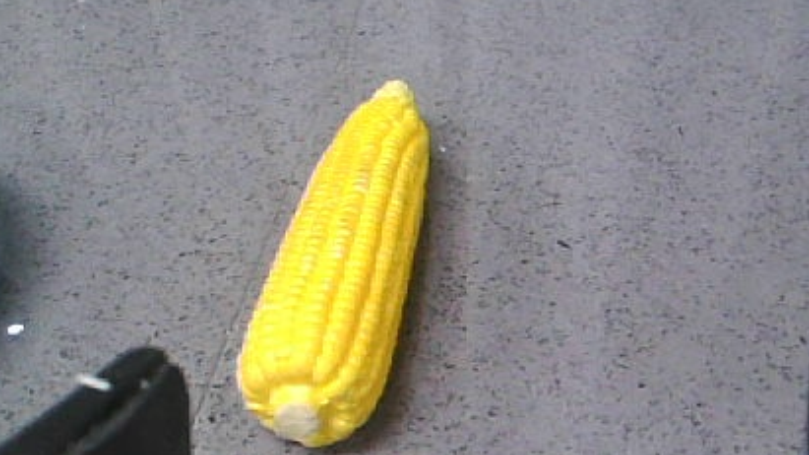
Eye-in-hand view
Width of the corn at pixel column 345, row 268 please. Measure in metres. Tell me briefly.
Something like 0.046 m.
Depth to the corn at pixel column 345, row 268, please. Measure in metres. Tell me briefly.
0.327 m from the camera.
